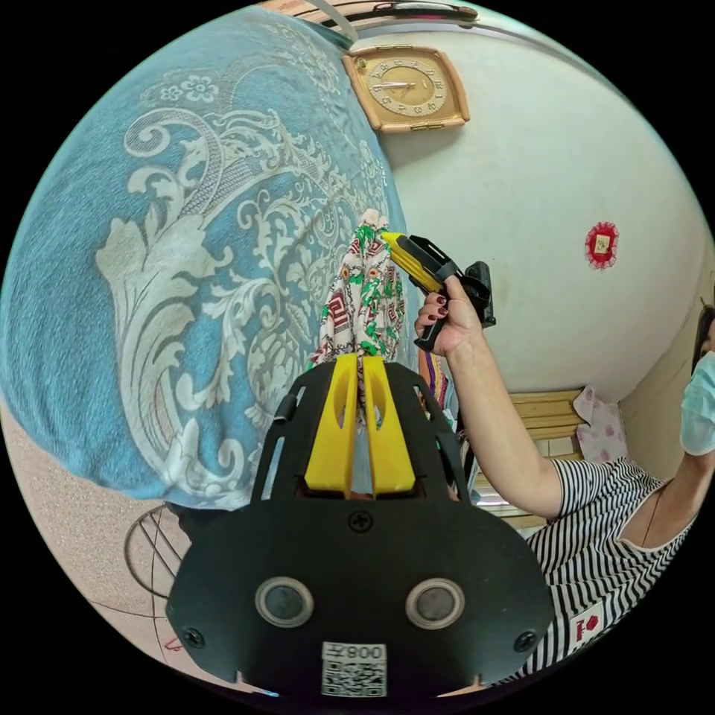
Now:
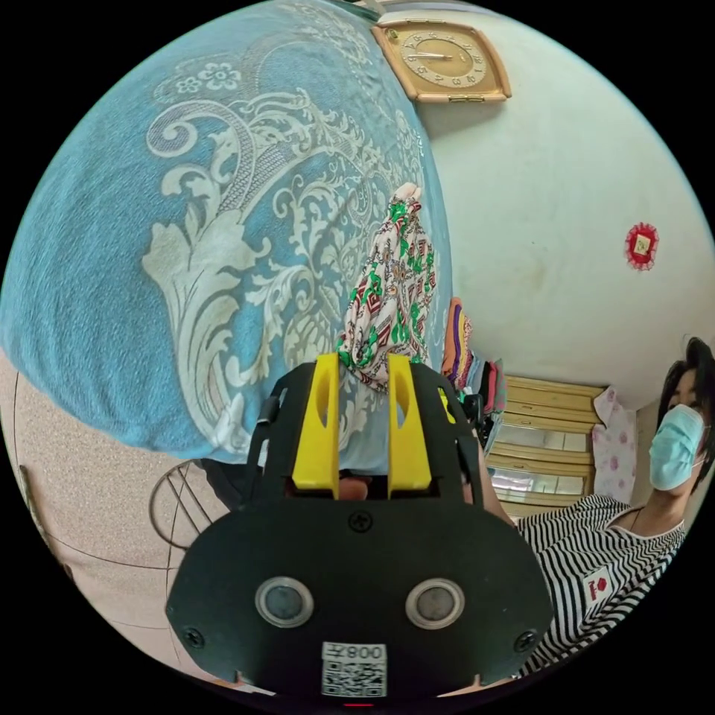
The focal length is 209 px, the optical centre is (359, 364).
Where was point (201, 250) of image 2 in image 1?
[157, 252]
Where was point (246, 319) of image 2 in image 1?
[202, 332]
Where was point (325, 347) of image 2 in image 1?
[295, 370]
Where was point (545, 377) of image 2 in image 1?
[521, 390]
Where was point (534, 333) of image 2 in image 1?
[504, 349]
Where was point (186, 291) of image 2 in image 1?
[136, 293]
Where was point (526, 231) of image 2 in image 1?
[486, 251]
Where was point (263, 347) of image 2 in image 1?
[221, 365]
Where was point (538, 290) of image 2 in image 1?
[504, 307]
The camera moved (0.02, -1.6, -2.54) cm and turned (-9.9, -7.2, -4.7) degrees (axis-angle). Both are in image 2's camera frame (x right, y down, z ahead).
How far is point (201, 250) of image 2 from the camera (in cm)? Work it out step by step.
Match in image 1: (157, 252)
Lens distortion: too large to triangulate
Depth by eye: about 10.9 cm
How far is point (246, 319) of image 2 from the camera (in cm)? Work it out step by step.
Match in image 1: (202, 332)
Lens distortion: too large to triangulate
Depth by eye: about 15.5 cm
